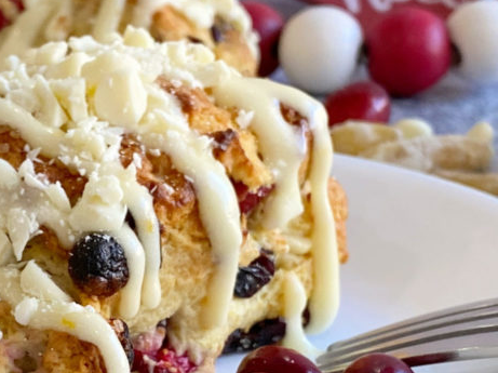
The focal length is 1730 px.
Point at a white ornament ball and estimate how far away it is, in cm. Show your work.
Location: (320, 49)
Opposite edges: (304, 89), (336, 8)
Size in pixels = √((336 − 304)² + (89 − 8)²) = 87 px
Real size ≈ 2.2 cm
Depth = focal length × real size / size in pixels = 1730 × 2.2 / 87 = 43.7 cm
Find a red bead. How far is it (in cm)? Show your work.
Location: (408, 50)
Opposite edges: (390, 93), (426, 10)
Size in pixels = √((426 − 390)² + (93 − 10)²) = 90 px
Real size ≈ 2.3 cm
Depth = focal length × real size / size in pixels = 1730 × 2.3 / 90 = 44.2 cm
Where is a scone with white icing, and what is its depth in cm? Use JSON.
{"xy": [107, 250], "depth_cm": 27.1}
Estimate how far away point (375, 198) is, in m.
0.340
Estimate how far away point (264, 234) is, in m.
0.303
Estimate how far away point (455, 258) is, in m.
0.324
